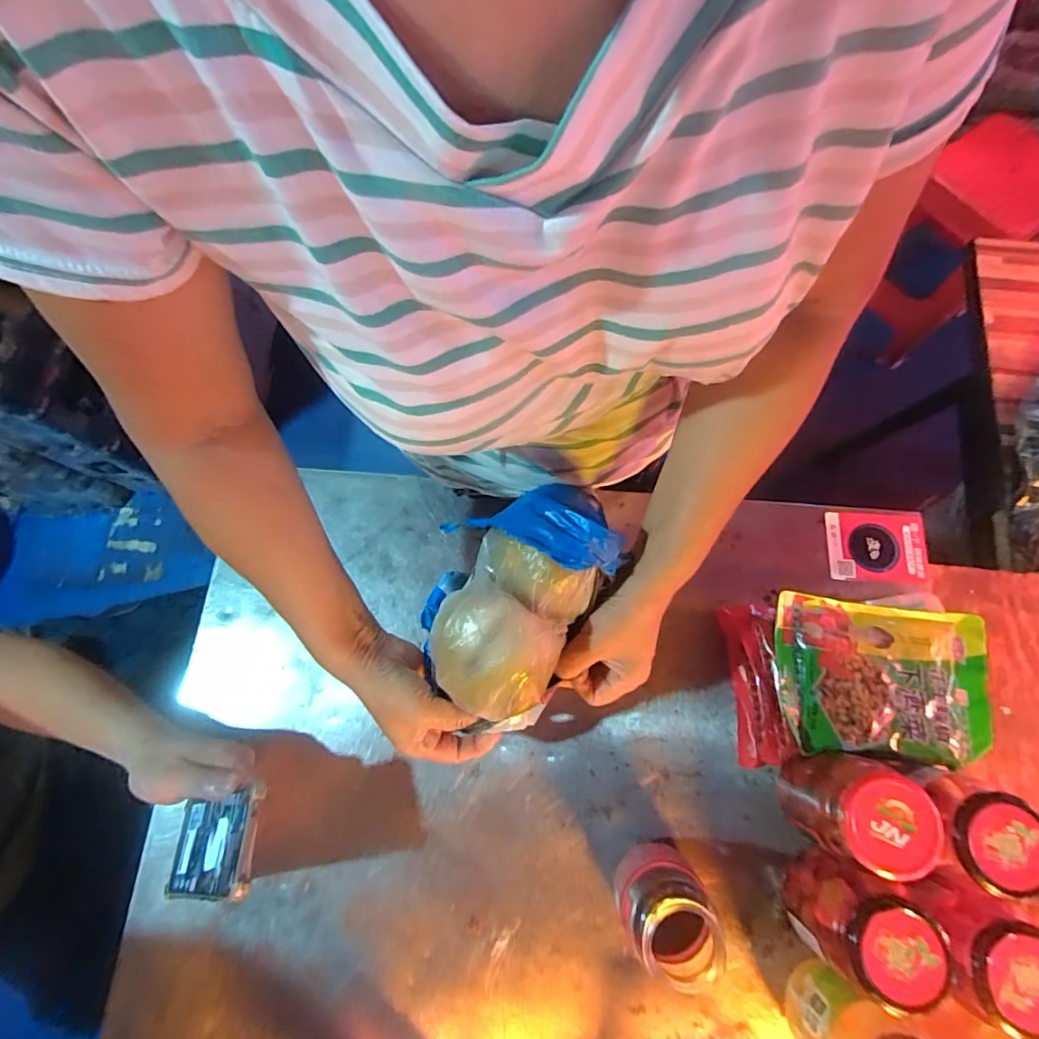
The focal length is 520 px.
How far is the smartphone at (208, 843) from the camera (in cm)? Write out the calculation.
Edges: (247, 788), (229, 902)
Real size across the line of sight ~ 9.7 cm
Apparent size = sqrt((247 - 229)**2 + (902 - 788)**2) = 115 px
Distance from the camera = focal length * real size / apparent size = 520 * 9.7 / 115 = 43.9 cm
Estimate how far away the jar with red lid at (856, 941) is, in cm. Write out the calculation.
Edges: (786, 870), (946, 995)
Real size across the line of sight ~ 16.2 cm
Apparent size = sqrt((946 - 786)**2 + (995 - 870)**2) = 203 px
Distance from the camera = focal length * real size / apparent size = 520 * 16.2 / 203 = 41.5 cm
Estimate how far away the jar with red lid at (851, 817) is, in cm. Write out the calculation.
Edges: (784, 765), (944, 858)
Real size across the line of sight ~ 15.5 cm
Apparent size = sqrt((944 - 784)**2 + (858 - 765)**2) = 185 px
Distance from the camera = focal length * real size / apparent size = 520 * 15.5 / 185 = 43.6 cm
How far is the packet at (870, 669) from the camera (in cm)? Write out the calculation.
Edges: (775, 679), (988, 679)
Real size across the line of sight ~ 19.8 cm
Apparent size = 988 - 775 = 213 px
Distance from the camera = focal length * real size / apparent size = 520 * 19.8 / 213 = 48.3 cm
